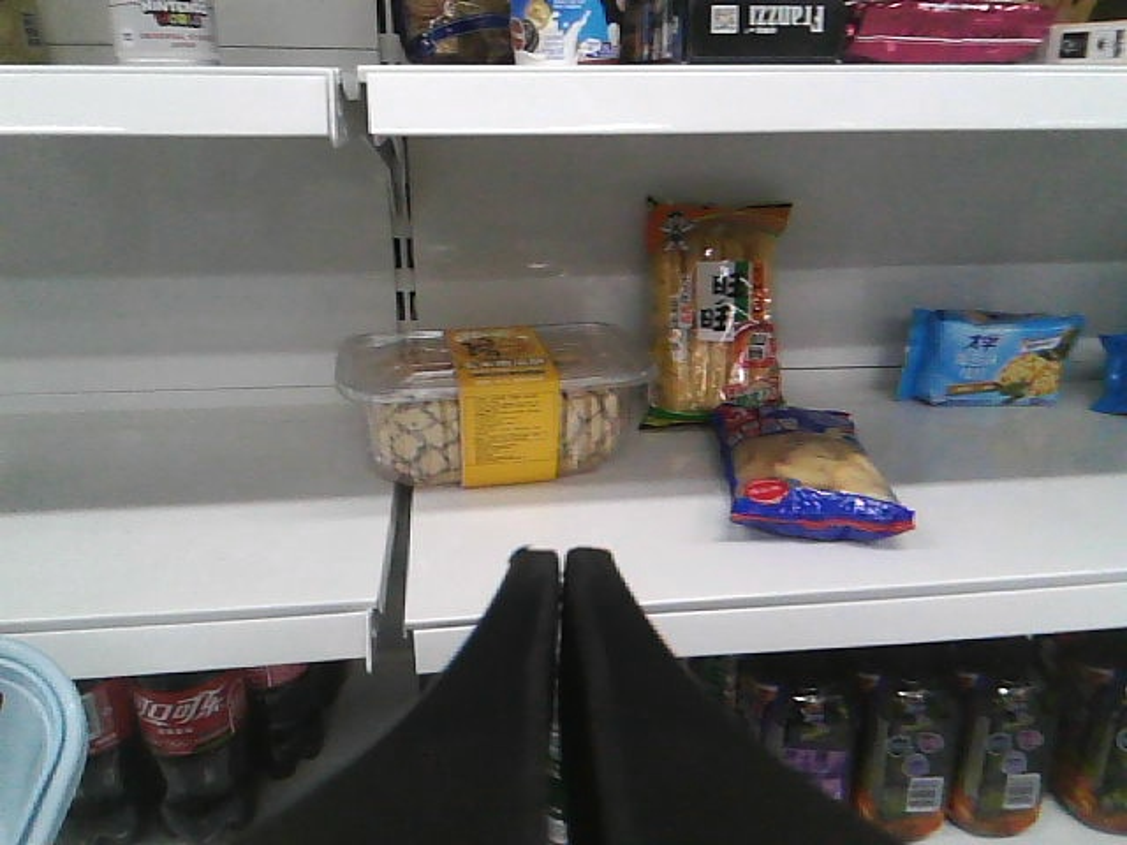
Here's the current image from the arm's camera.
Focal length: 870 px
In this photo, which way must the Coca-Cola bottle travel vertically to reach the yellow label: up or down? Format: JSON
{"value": "up"}
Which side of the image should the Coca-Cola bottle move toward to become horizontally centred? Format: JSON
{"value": "right"}
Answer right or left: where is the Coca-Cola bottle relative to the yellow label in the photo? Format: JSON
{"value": "left"}
